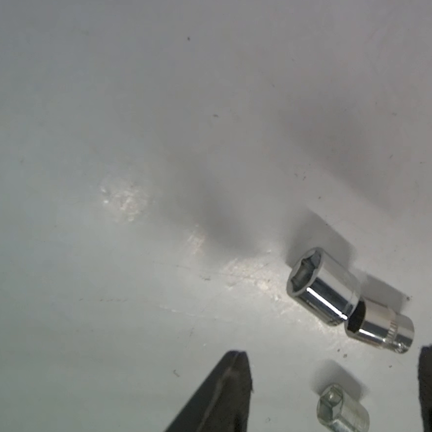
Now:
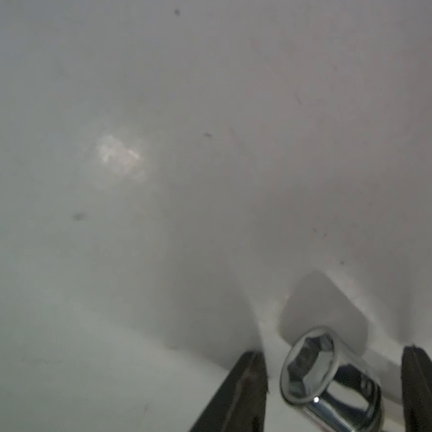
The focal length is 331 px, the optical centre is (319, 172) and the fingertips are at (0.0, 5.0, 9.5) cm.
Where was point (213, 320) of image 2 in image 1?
[232, 252]
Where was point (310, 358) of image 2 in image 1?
[307, 272]
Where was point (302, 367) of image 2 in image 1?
[302, 279]
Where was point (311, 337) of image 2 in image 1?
[306, 258]
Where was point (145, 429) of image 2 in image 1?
[192, 352]
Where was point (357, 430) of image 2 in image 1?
[345, 316]
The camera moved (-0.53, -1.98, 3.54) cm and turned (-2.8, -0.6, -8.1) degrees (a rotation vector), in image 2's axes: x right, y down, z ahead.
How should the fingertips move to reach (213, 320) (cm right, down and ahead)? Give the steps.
In image 1: (232, 252)
Lens distortion: small
With the camera's turn undone = (232, 252) rotated by (2.8, 0.6, 8.1) degrees = (227, 222)
Shift in y = 222 - 320 = -98 px
Pixels from centre = 222 - 172 = 50 px
Depth = (focal length × move down - pixels from centre × move ahead) / shift = (331 × (-1.98) - 50 × 3.54) / (-98) = (-655.38 - 177) / (-98) = -832.38 / (-98) = 8.5 cm
Right of the camera ≈ -2.7 cm
Down from the camera ≈ 3.6 cm
From the fingertips = (right, down, depth) - fingertips = (-2.7, 3.6, 8.5) - (0.0, 5.0, 9.5) = (-2.7, -1.4, -1.0) cm
Between the fingers? no
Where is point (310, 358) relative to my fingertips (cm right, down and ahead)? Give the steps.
In image 1: (307, 272)
Lens distortion: small
With the camera's turn undone = (307, 272) rotated by (2.8, 0.6, 8.1) degrees = (298, 252)
Shift in y = 252 - 358 = -106 px
Pixels from centre = 252 - 172 = 80 px
Depth = (focal length × move down - pixels from centre × move ahead) / shift = (331 × (-1.98) - 80 × 3.54) / (-106) = (-655.38 - 283.2) / (-106) = -938.58 / (-106) = 8.9 cm
Right of the camera ≈ -0.2 cm
Down from the camera ≈ 4.6 cm
From the fingertips = (right, down, depth) - fingertips = (-0.2, 4.6, 8.9) - (0.0, 5.0, 9.5) = (-0.2, -0.4, -0.6) cm
Between the fingers? yes
